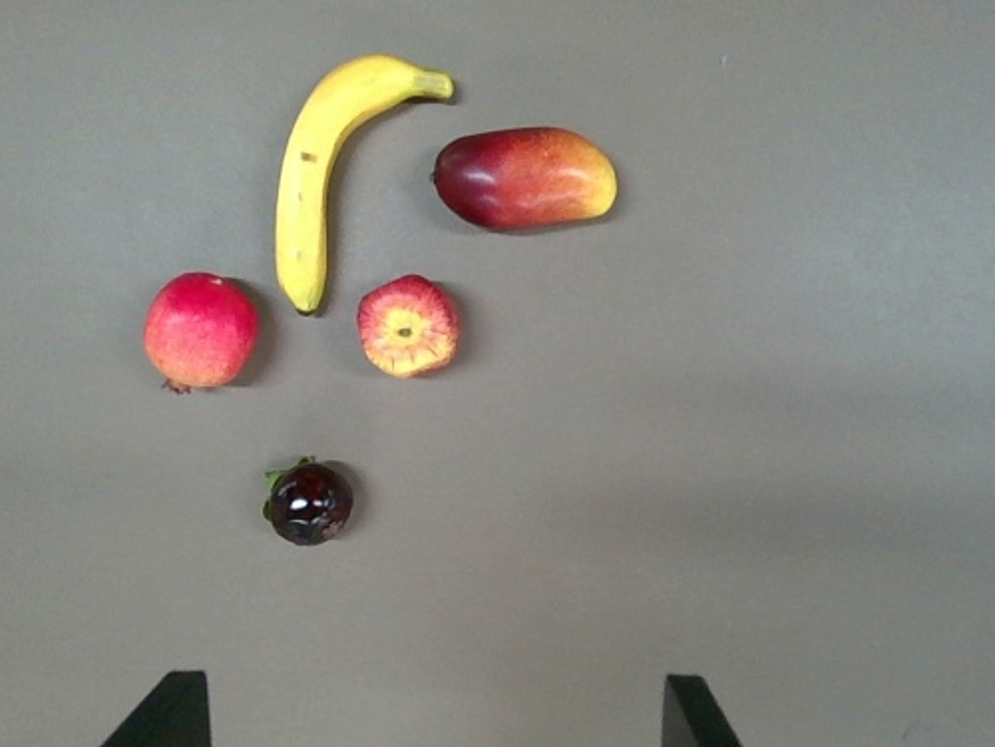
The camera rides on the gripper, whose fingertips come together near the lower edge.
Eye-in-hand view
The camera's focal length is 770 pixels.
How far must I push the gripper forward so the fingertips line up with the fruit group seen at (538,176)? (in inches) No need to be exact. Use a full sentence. The remaining forward travel before the fingers are even with the fruit group seen at (538,176) is 14 inches.
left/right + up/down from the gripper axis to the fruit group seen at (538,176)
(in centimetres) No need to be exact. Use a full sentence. To center the fruit group seen at (538,176) on the tool axis, the gripper moves 5 centimetres right and 19 centimetres up.
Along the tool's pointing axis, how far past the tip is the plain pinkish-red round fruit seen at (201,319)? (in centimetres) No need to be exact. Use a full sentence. Projected onto the approach axis, the distance from the fingertips to the plain pinkish-red round fruit seen at (201,319) comes to 36 centimetres.
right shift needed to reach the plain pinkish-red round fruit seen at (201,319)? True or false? False.
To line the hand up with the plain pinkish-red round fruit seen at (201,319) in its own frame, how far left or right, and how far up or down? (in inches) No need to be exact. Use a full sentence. The in-plane displacement from the gripper axis to the plain pinkish-red round fruit seen at (201,319) amounts to 7 inches left and 4 inches up.
